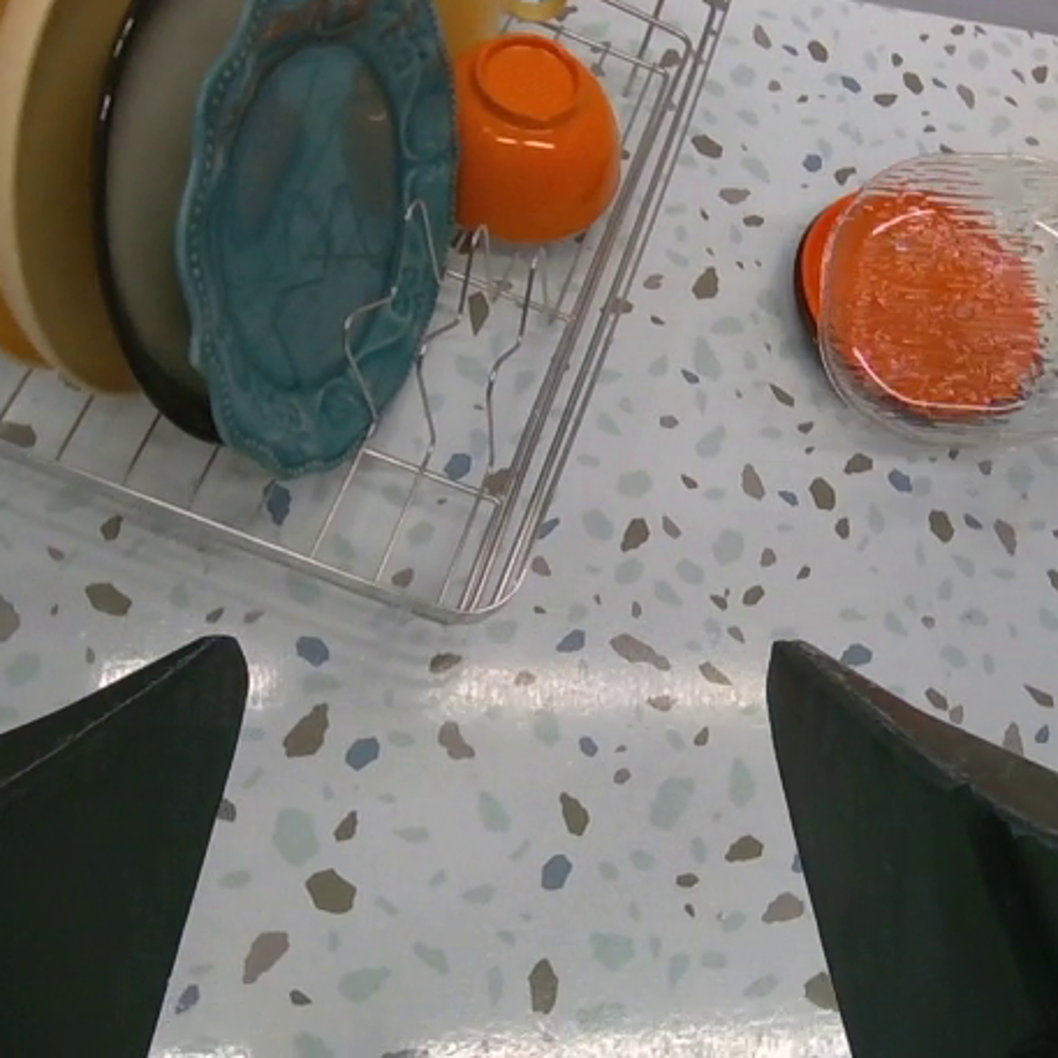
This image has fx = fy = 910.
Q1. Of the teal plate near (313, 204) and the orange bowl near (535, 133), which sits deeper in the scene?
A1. the orange bowl

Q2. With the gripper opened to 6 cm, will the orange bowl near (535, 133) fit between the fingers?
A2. nope

